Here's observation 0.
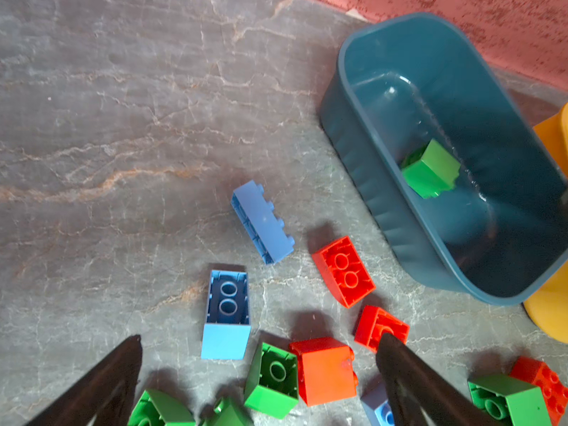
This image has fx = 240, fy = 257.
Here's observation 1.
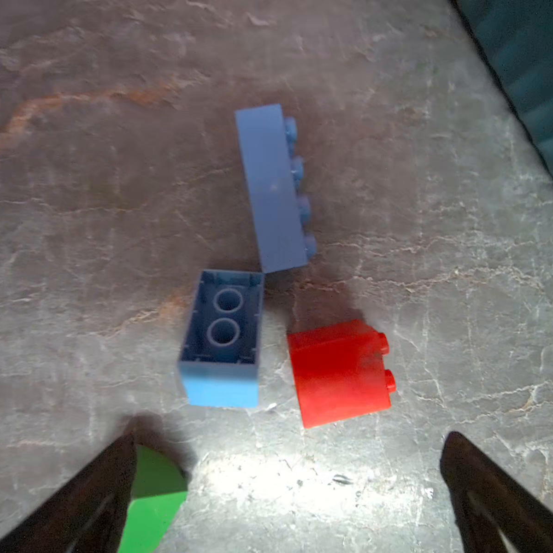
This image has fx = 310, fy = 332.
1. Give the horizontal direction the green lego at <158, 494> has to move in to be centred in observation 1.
Right
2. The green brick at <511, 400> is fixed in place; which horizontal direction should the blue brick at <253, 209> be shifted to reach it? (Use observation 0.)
Right
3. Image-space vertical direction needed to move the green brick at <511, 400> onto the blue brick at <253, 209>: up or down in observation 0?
Up
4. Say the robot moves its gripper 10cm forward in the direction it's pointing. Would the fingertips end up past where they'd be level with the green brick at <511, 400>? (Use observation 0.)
Yes
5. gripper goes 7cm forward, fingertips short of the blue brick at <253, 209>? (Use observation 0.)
Yes
